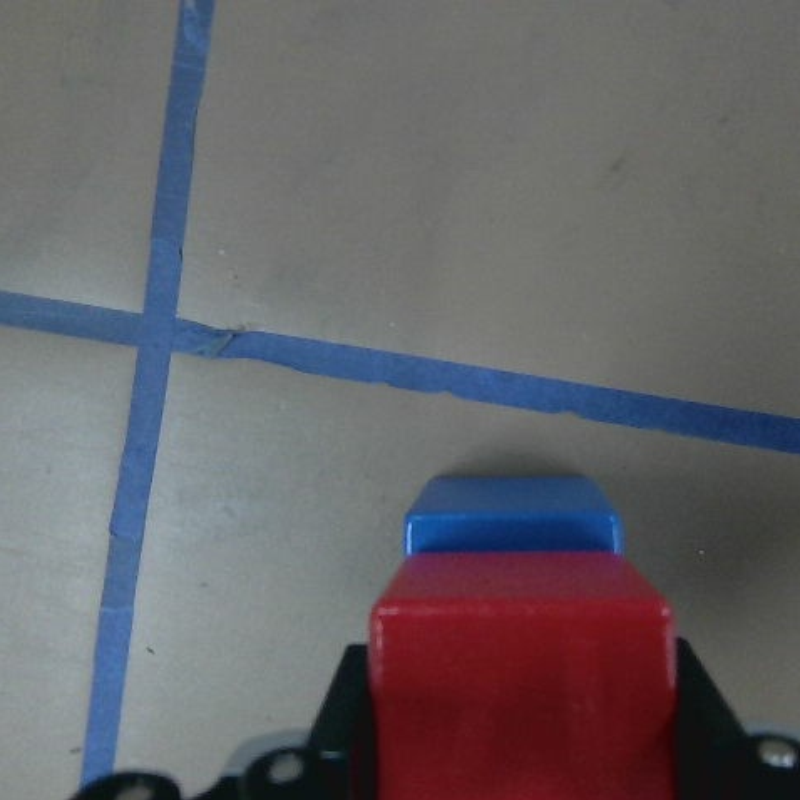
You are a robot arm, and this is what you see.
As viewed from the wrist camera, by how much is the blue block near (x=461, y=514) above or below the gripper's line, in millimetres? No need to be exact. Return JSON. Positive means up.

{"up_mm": 30}

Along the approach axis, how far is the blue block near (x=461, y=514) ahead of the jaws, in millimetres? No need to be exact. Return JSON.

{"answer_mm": 21}

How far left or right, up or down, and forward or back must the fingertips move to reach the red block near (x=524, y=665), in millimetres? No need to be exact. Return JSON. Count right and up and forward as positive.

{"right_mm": 0, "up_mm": 14, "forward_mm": -23}

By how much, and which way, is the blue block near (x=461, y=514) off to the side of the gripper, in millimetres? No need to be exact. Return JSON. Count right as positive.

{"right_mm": -11}

